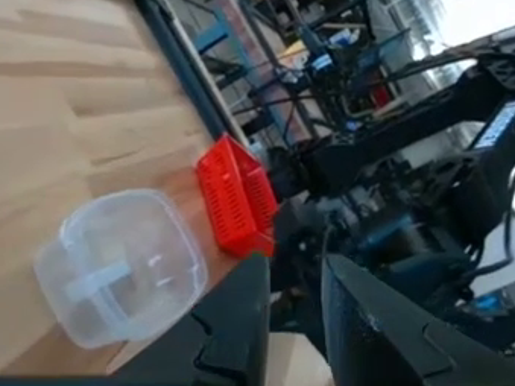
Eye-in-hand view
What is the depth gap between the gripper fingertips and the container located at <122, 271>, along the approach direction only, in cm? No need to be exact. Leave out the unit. 25
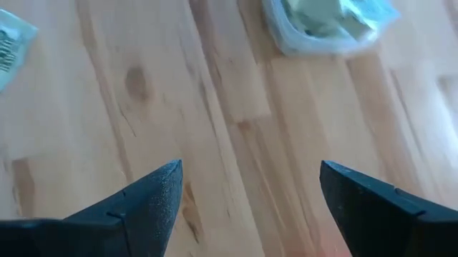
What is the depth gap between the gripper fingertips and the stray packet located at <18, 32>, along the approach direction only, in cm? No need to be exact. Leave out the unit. 12
